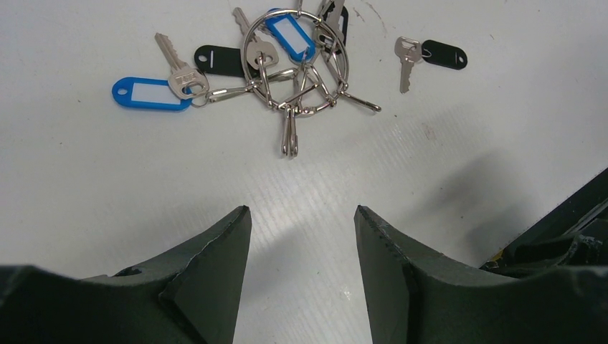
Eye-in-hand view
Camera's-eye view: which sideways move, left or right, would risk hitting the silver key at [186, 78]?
left
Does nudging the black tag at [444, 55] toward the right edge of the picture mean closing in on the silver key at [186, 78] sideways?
no
